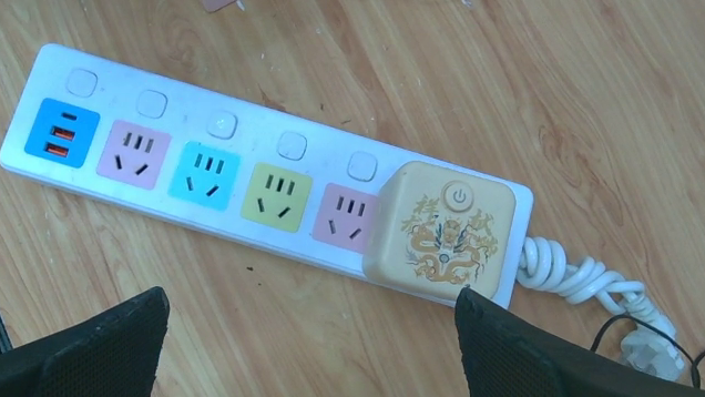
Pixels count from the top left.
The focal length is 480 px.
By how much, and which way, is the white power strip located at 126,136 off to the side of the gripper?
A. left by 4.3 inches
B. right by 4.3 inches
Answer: A.
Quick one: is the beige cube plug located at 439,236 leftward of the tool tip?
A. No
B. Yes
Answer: A.
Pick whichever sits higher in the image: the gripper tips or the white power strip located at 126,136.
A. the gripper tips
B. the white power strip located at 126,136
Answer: B.
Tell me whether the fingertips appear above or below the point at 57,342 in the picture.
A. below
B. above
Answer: B.
